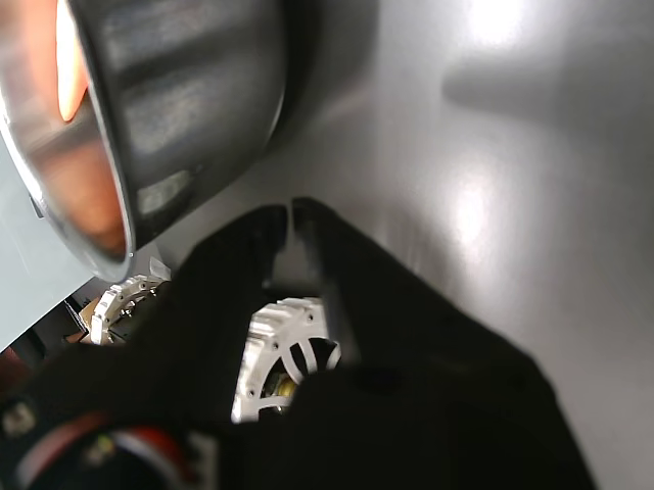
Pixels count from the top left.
I'd like the distance from the camera to the point at (45, 189). The image puts the point at (45, 189) at a depth of 9.6 inches.
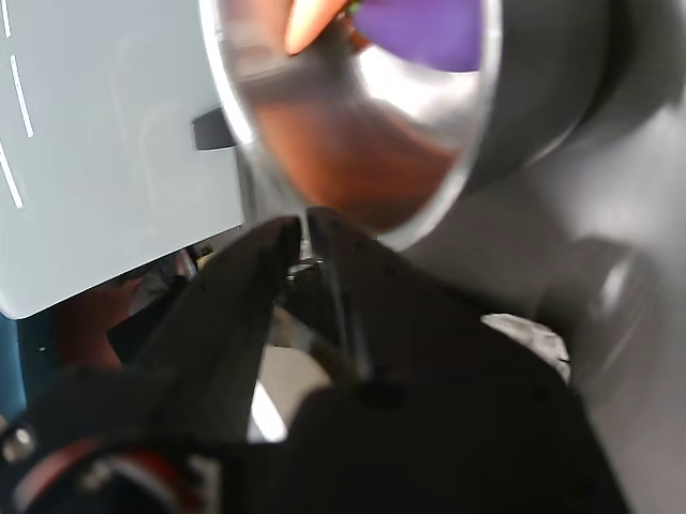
I'd like the distance from the camera to the point at (595, 368). The image puts the point at (595, 368) at a depth of 8.3 inches.
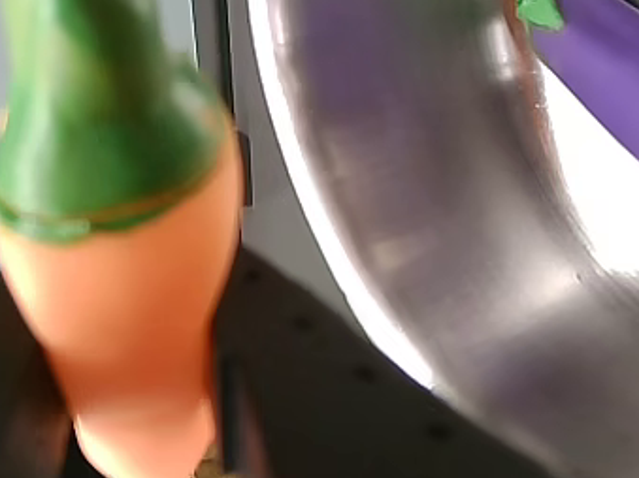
I'd like the distance from the camera to the point at (417, 72). The image puts the point at (417, 72) at a depth of 10.2 inches.
